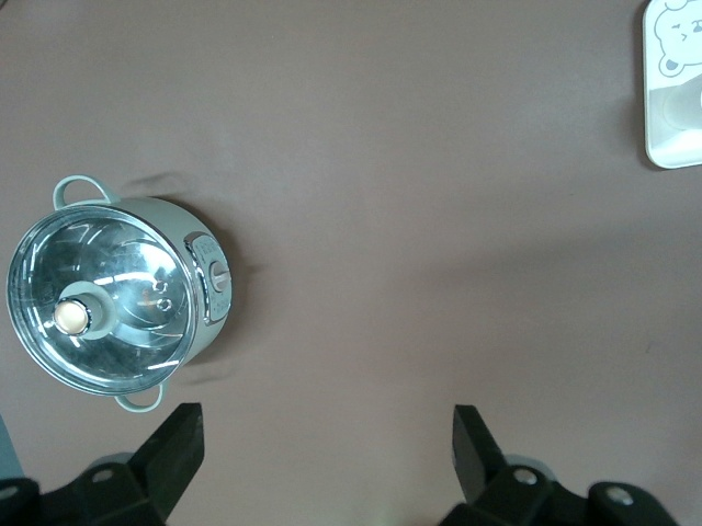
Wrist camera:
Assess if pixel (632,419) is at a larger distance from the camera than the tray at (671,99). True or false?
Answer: True
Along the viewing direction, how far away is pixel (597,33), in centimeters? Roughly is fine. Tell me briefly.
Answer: Pixel (597,33) sits 55 centimeters from the camera.
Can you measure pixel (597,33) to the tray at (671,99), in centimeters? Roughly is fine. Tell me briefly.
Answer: Between pixel (597,33) and the tray at (671,99), the distance is 13 centimeters.
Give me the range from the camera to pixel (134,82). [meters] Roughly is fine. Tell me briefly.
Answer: The range from the camera to pixel (134,82) is 0.59 meters.
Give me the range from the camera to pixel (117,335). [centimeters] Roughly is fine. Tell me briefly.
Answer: The z-distance from the camera to pixel (117,335) is 58 centimeters.
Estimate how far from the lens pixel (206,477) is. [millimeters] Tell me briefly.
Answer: From where the picture was taken, pixel (206,477) is about 704 millimeters away.
